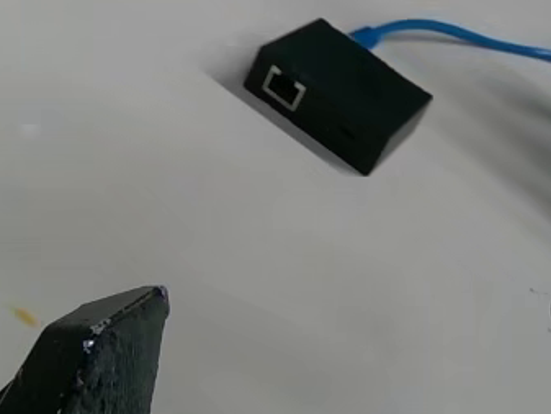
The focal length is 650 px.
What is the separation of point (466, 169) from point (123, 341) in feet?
0.673

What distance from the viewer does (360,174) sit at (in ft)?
0.762

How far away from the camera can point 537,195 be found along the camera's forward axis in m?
0.265

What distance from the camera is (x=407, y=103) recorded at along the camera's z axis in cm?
24.1

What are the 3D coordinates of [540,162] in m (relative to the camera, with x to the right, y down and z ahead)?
(0.118, -0.020, 0.285)

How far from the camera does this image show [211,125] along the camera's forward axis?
22.2 cm

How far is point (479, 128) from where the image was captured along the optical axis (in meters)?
0.285

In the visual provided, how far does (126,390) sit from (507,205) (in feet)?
0.672

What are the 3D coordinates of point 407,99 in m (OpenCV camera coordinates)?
(0.050, -0.040, 0.243)

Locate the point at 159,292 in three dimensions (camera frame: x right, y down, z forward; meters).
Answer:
(-0.018, 0.013, 0.100)

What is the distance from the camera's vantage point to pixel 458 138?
27.4 centimetres

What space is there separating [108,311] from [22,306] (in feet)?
0.217

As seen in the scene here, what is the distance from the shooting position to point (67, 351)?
0.072 metres

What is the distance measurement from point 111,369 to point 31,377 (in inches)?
0.40

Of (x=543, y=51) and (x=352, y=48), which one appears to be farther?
(x=543, y=51)

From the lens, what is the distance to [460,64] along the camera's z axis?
1.052ft

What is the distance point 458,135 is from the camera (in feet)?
0.902

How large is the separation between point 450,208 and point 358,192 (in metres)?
0.038

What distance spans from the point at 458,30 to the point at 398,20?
0.142 feet

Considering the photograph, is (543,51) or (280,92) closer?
(280,92)
